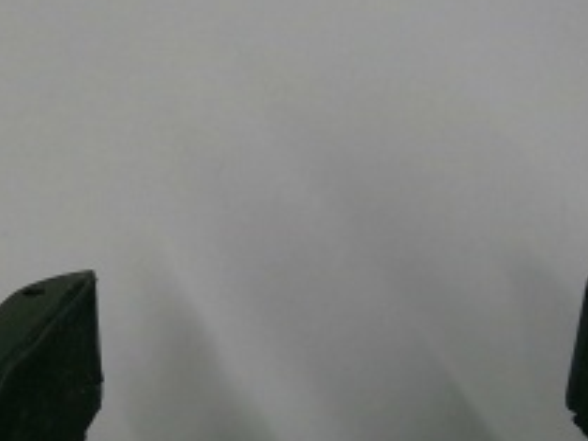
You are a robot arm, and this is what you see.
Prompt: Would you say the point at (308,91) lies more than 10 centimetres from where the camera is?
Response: yes

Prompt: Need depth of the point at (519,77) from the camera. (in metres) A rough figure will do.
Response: 0.18 metres

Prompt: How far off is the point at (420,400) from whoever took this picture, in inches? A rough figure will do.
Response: 6 inches

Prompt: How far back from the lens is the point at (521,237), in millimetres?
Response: 157 millimetres

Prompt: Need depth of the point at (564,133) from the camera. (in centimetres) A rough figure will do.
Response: 17 centimetres

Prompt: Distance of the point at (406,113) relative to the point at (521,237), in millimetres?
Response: 45 millimetres

